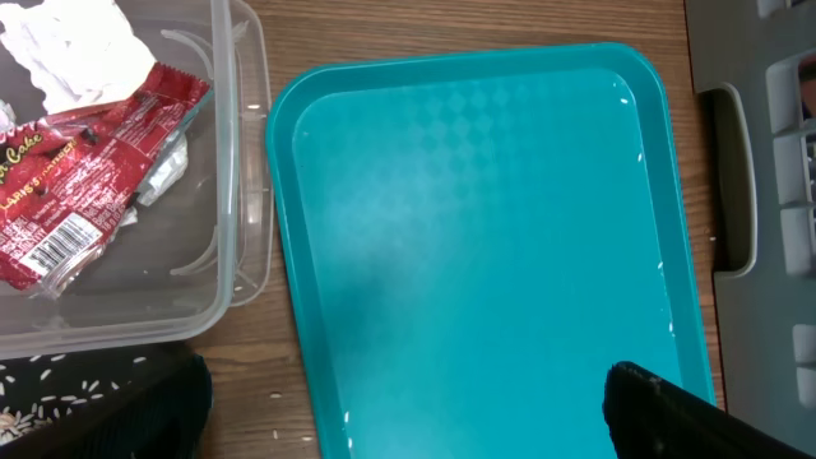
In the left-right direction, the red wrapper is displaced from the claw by seventeen centimetres to the left.
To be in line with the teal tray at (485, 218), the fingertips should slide five centimetres to the right.
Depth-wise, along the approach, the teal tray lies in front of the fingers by twenty centimetres.
